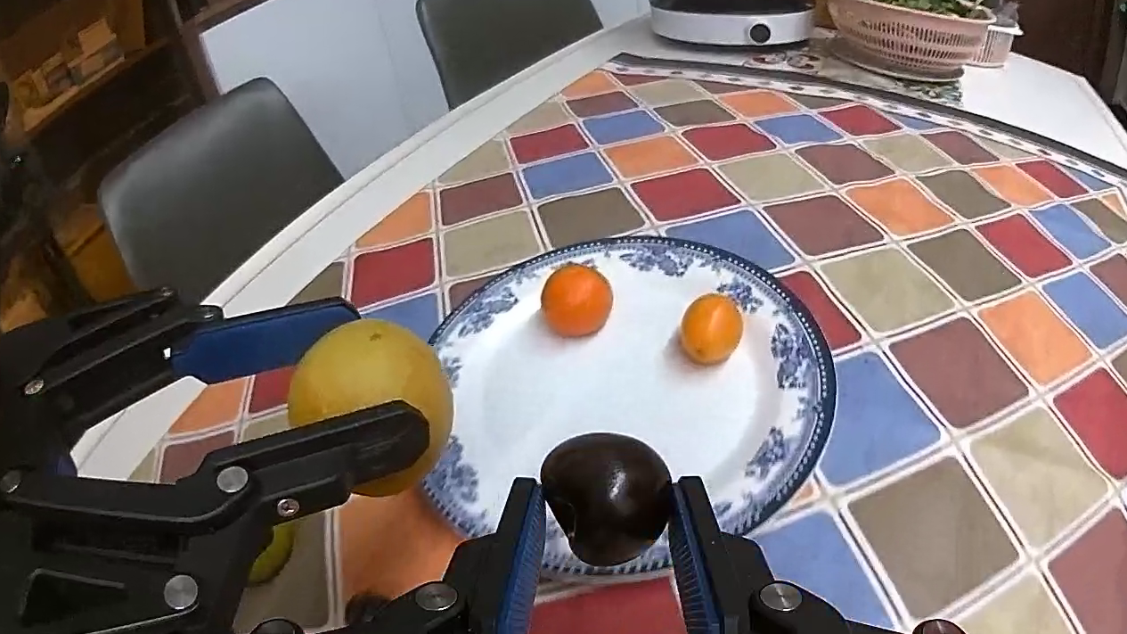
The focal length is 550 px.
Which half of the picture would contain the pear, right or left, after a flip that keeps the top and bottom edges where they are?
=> Right
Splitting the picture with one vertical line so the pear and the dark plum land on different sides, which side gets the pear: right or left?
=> Left
